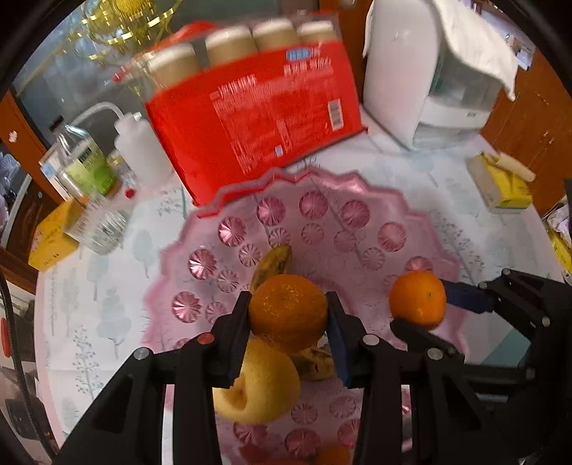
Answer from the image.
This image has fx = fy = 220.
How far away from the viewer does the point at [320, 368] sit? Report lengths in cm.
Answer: 16.2
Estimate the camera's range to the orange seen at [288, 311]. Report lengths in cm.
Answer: 9.5
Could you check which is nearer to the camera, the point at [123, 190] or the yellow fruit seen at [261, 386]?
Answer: yellow fruit seen at [261, 386]
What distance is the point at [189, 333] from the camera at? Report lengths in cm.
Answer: 16.9
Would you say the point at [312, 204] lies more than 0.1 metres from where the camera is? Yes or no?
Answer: Yes
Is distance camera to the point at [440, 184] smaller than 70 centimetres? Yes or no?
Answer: Yes
